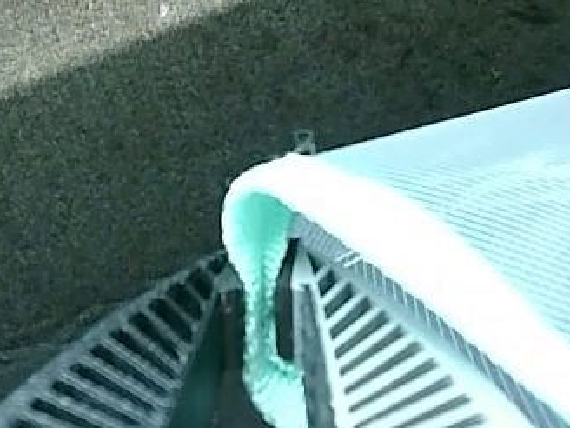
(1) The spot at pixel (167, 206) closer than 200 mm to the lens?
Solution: No
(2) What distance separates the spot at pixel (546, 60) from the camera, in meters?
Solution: 0.288 m or so.
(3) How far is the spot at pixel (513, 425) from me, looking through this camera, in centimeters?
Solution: The spot at pixel (513, 425) sits about 8.9 cm away.
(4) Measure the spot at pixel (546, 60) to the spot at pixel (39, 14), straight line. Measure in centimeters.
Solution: Looks like 19.7 cm.
